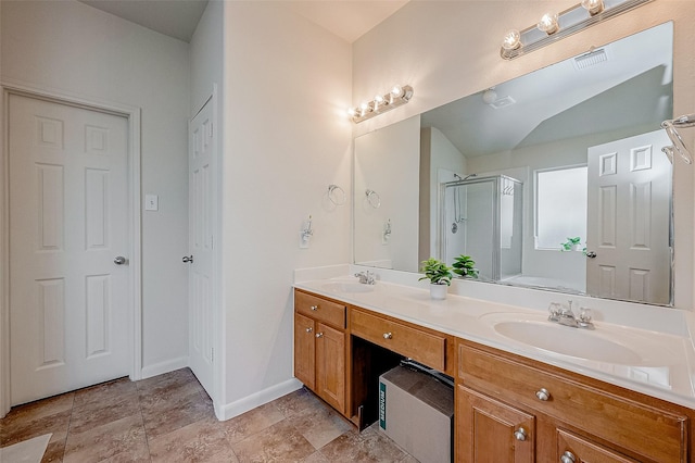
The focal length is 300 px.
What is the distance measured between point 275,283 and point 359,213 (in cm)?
85

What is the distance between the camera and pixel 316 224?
2205mm

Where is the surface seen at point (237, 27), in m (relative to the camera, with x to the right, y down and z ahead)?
(-0.66, -1.22, 1.79)

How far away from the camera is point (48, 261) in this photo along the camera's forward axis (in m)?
1.96

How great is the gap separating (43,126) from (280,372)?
223cm

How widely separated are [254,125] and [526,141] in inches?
61.0

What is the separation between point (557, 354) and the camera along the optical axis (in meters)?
0.90

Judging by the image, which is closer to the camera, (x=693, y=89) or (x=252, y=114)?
(x=693, y=89)

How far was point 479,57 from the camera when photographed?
5.41ft

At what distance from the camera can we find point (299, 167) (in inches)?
82.7

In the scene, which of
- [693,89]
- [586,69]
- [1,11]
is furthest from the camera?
[1,11]

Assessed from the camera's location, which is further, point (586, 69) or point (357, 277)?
point (357, 277)

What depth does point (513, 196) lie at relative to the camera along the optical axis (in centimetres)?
156

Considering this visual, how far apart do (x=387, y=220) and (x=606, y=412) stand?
156 cm

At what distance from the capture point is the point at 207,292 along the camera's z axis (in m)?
2.04

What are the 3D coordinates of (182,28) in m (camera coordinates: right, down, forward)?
(-1.25, -1.54, 2.27)

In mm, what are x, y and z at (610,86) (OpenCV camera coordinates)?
(1110, -611, 1261)

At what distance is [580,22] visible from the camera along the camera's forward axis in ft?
4.23

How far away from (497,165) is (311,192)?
47.8 inches

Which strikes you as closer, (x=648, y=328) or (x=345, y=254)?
(x=648, y=328)

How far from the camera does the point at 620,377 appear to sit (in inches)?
30.4

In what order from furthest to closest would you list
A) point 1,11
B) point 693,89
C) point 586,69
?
point 1,11
point 586,69
point 693,89

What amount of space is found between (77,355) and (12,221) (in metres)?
0.97
